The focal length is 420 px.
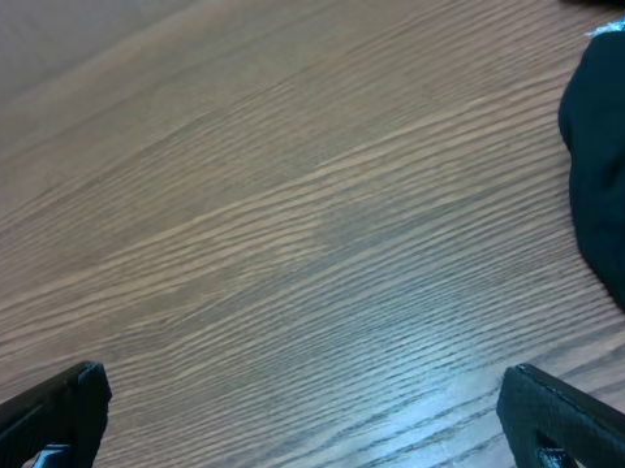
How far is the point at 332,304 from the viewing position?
23.0 cm

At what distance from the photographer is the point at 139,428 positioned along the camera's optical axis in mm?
226

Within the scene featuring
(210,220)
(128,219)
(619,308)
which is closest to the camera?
(619,308)

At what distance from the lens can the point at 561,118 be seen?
0.240 metres

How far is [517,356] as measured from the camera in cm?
18.6

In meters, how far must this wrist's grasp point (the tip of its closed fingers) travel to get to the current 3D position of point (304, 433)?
0.118

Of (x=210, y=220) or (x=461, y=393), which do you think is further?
(x=210, y=220)

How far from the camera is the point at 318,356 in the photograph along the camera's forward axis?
216 mm

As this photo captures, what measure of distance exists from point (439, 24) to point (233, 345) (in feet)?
0.957

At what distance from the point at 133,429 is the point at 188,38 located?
1.388 feet

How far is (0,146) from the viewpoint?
1.606 ft

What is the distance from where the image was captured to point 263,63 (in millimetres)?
395

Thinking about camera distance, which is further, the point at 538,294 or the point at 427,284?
the point at 427,284

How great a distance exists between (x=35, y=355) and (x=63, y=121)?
0.298m

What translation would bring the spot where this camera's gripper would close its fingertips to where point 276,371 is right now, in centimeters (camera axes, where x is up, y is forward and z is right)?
(-3.7, 12.4, -1.6)

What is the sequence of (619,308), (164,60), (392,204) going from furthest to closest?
(164,60), (392,204), (619,308)

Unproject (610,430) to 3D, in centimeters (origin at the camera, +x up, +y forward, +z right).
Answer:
(-3.0, 6.4, 4.5)

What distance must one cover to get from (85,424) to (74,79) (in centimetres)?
56.1

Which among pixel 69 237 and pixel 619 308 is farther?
pixel 69 237

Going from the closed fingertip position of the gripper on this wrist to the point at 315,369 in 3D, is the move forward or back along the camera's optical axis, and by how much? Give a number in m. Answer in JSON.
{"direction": "forward", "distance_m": 0.117}

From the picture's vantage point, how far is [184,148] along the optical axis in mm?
359

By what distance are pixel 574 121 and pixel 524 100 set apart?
49 mm

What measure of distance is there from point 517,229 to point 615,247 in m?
0.045

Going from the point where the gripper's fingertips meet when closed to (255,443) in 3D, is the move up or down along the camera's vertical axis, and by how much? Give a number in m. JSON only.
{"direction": "down", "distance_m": 0.066}

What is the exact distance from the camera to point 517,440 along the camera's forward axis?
90 mm

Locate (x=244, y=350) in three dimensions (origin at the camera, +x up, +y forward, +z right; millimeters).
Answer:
(-64, 232, -38)

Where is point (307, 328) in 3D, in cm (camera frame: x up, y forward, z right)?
(-5.1, 22.7, -0.3)
